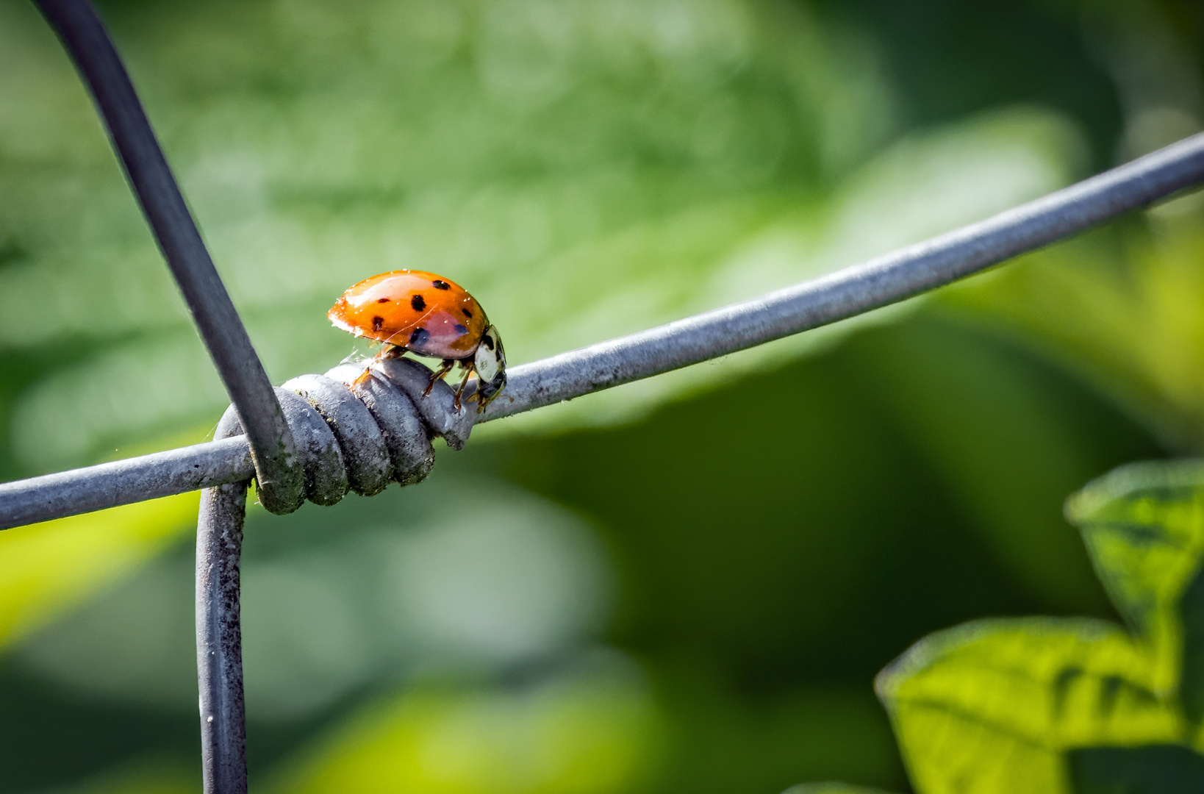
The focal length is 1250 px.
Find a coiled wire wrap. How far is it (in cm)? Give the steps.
Location: (366, 426)
Endpoints: (217, 437), (475, 410)
Span in pixels = √((475 - 217)² + (437 - 410)²) = 259 px
Physical span ≈ 1.2 cm
Distance = focal length · physical span / span in pixels = 1250 · 1.2 / 259 = 5.8 cm
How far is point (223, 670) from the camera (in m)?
0.053
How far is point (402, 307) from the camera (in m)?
0.075
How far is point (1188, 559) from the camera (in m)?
0.070
